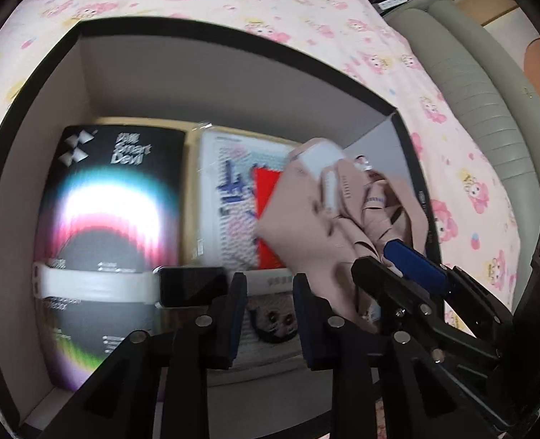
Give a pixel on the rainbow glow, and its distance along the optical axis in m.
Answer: (x=115, y=219), 0.11 m
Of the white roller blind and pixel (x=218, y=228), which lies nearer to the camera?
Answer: I don't see the white roller blind anywhere in the frame.
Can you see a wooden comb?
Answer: No
